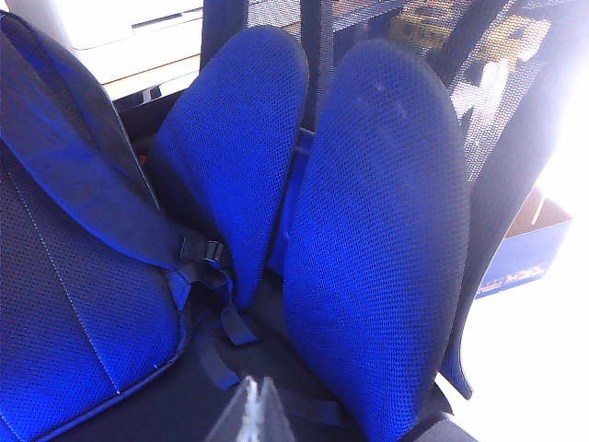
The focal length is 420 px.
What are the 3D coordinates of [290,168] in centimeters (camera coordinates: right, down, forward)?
(-0.9, -5.1, 41.7)

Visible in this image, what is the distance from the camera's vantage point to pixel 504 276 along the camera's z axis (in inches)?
46.97

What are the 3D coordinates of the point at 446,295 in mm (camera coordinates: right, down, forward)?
(108, 55, 307)

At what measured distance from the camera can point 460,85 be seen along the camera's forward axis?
0.355 metres

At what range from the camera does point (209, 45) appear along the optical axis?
0.524m

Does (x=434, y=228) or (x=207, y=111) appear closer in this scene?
(x=434, y=228)

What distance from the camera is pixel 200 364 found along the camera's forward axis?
524 millimetres

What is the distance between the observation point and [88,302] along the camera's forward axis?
440 mm

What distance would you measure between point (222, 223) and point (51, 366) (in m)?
0.228

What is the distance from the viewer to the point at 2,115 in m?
0.381

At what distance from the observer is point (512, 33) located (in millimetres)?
318

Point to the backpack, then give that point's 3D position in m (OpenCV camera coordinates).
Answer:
(73, 276), at (-0.233, 0.059, 0.433)

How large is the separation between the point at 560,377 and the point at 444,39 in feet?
3.381

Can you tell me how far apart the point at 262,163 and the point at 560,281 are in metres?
1.190

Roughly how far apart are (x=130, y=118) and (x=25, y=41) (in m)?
0.193

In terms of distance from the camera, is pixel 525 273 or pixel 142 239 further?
pixel 525 273

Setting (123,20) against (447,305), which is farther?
(123,20)

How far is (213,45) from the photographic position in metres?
0.523
